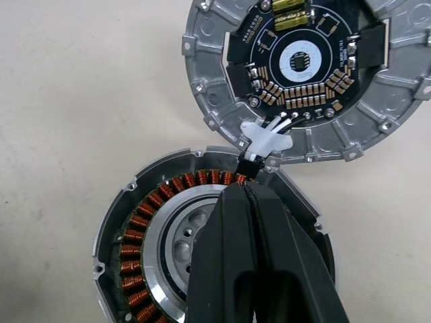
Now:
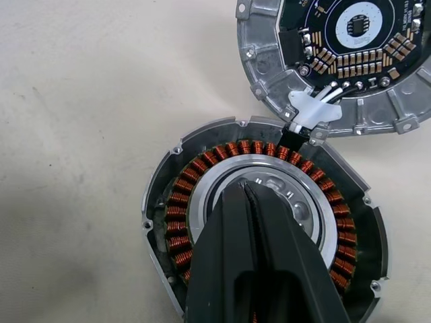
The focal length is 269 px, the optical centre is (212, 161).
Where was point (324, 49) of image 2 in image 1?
[270, 82]
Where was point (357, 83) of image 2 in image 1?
[304, 114]
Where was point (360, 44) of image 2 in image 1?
[304, 78]
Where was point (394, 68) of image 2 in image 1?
[337, 101]
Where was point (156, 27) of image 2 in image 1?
[119, 48]
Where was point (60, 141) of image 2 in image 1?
[18, 176]
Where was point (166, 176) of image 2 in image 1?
[120, 214]
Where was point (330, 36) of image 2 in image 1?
[275, 71]
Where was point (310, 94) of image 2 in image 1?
[261, 125]
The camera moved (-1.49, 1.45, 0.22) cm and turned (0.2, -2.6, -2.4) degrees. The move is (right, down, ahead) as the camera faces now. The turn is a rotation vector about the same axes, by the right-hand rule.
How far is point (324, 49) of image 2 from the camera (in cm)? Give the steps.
Same point in image 1: (270, 82)
Lens distortion: small
Corrected for the turn = (270, 82) rotated by (-0.2, 2.6, 2.4) degrees = (286, 85)
Parallax in x = 286 − 324 = -38 px
Pixels from centre = 286 − 212 = 74 px
Depth = (focal length × move right − pixels from centre × move ahead) / parallax = (269 × (-1.49) − 74 × 0.22) / (-38) = (-400.81 − 16.28) / (-38) = -417.09 / (-38) = 11.0 cm
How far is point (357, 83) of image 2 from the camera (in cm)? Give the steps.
Same point in image 1: (304, 114)
Lens distortion: small
Corrected for the turn = (304, 114) rotated by (-0.2, 2.6, 2.4) degrees = (320, 118)
Parallax in x = 320 − 357 = -37 px
Pixels from centre = 320 − 212 = 108 px
Depth = (focal length × move right − pixels from centre × move ahead) / parallax = (269 × (-1.49) − 108 × 0.22) / (-37) = (-400.81 − 23.76) / (-37) = -424.57 / (-37) = 11.5 cm
